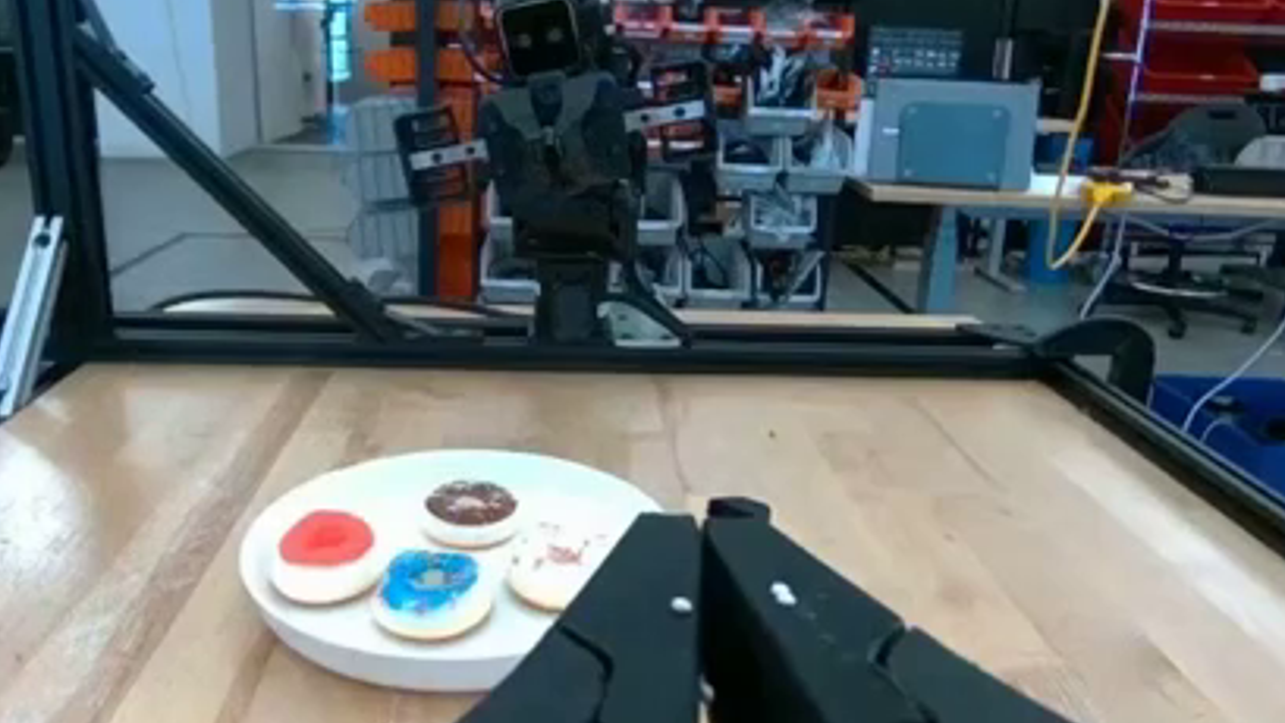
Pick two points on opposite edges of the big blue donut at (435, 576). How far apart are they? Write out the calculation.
Actual size ~ 3.9 cm
Edges: (384, 583), (475, 583)
Size in the image = 475 - 384 = 91 px
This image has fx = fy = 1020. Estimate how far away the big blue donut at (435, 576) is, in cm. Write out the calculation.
Distance from the camera = focal length * actual size / size in the image = 1020 * 3.9 / 91 = 43.7 cm
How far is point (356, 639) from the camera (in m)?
0.412
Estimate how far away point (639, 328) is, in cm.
80.8
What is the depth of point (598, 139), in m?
0.571
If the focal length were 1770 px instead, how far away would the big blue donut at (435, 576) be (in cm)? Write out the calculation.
Distance from the camera = focal length * actual size / size in the image = 1770 * 3.9 / 91 = 75.9 cm
